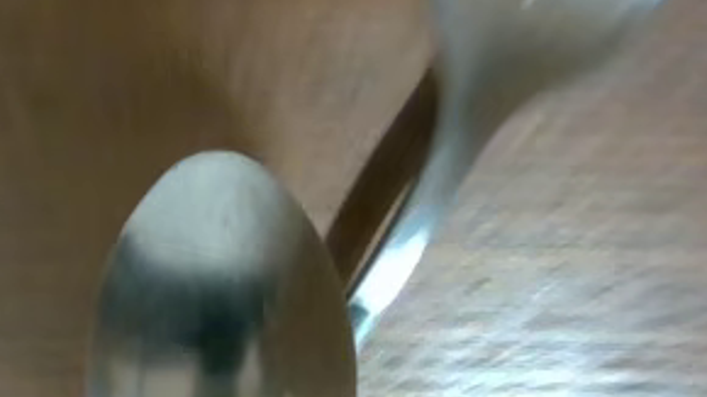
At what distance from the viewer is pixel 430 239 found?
0.324 ft

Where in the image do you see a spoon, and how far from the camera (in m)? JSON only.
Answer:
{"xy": [223, 342], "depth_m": 0.080}

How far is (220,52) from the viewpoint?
0.289ft

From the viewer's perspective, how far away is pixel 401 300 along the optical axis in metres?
0.10

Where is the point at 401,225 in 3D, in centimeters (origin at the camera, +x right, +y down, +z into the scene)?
(0.5, 0.3, 9.8)

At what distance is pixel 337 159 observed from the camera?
3.69 inches

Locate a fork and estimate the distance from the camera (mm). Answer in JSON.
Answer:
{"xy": [515, 23], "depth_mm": 92}

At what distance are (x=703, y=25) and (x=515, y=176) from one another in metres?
0.03

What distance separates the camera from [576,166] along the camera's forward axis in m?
0.10

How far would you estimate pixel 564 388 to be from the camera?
10.8cm

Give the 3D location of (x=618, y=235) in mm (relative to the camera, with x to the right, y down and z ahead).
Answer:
(31, 5, 102)

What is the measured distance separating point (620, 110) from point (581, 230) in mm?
14

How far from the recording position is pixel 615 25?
94mm

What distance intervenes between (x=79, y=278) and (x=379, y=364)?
1.57 inches

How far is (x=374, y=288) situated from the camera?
0.327ft
